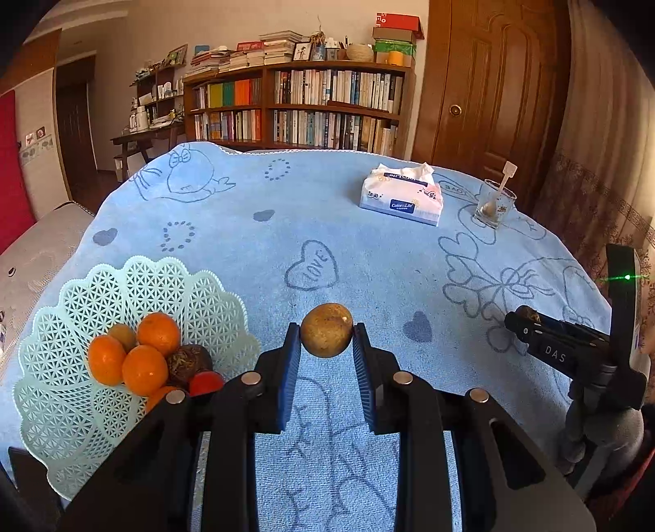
Q: How wide must the gripper open to fit around the yellow-brown round fruit at (326, 329)?
A: Around 0.024m.
Q: How much distance separates the camera from the tissue pack?
A: Around 0.351m.
Q: Could you estimate how far the blue cloth is from the camera?
A: Around 0.260m.
